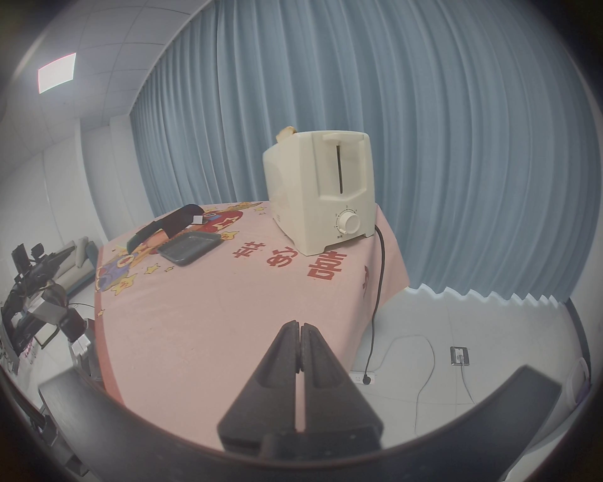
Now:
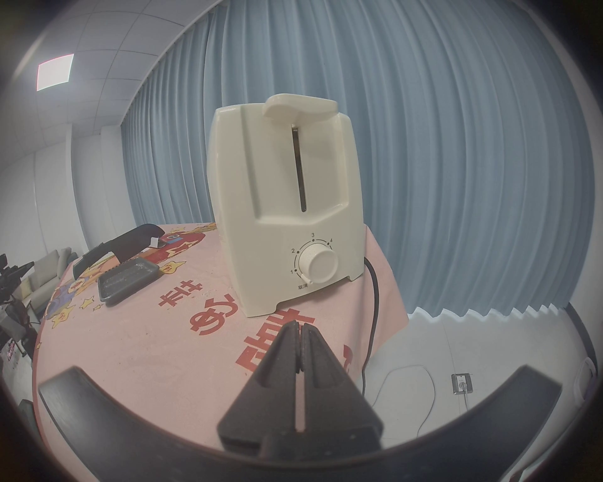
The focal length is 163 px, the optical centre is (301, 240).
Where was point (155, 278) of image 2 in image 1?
[218, 243]
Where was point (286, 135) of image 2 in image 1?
[333, 149]
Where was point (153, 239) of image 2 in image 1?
[195, 217]
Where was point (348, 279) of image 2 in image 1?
[364, 235]
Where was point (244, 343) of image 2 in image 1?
[309, 267]
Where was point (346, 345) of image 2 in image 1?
[366, 267]
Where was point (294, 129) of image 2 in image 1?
[337, 146]
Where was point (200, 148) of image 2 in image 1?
[217, 133]
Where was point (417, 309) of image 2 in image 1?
[422, 285]
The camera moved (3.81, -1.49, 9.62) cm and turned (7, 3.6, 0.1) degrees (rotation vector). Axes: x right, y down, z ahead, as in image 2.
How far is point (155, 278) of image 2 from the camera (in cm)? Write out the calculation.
Match in image 1: (218, 243)
Lens distortion: too large to triangulate
Estimated depth ≈ 19.5 cm
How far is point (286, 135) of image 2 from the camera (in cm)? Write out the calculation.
Match in image 1: (333, 149)
Lens distortion: too large to triangulate
Estimated depth ≈ 10.1 cm
